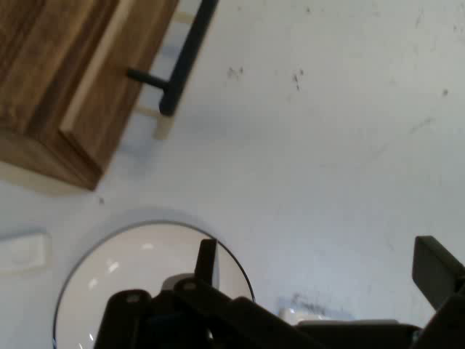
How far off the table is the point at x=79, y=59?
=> 13.6 cm
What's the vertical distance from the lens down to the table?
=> 44.7 cm
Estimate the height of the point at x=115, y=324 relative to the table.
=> 33.0 cm
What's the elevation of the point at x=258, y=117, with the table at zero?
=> 0.0 cm
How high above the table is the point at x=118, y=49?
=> 10.4 cm
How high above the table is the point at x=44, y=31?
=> 14.2 cm
